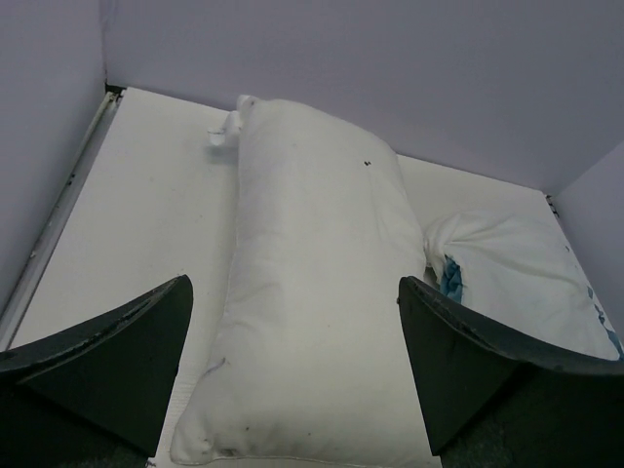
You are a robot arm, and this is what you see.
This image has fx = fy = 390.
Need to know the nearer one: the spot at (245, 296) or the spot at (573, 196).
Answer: The spot at (245, 296)
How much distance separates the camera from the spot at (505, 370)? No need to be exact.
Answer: 3 in
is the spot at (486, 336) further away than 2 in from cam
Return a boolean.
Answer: True
